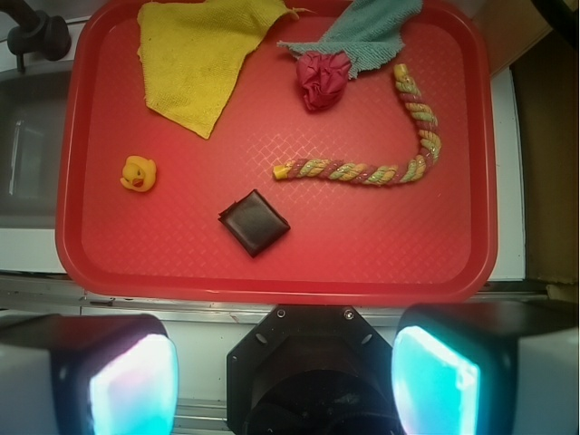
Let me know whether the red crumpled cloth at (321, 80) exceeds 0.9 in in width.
Yes.
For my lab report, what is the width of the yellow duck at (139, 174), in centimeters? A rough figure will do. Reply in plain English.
The span of the yellow duck at (139, 174) from edge to edge is 3 cm.
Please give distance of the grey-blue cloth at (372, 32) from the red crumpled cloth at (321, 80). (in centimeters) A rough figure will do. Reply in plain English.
The direct distance between the grey-blue cloth at (372, 32) and the red crumpled cloth at (321, 80) works out to 9 cm.
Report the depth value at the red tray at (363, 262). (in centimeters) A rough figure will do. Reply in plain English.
The depth of the red tray at (363, 262) is 28 cm.
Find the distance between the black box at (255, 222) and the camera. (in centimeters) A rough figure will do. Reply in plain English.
The distance from the camera to the black box at (255, 222) is 26 cm.
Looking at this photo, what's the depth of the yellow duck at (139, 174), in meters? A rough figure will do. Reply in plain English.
From the viewpoint of this photo, the yellow duck at (139, 174) is 0.27 m away.
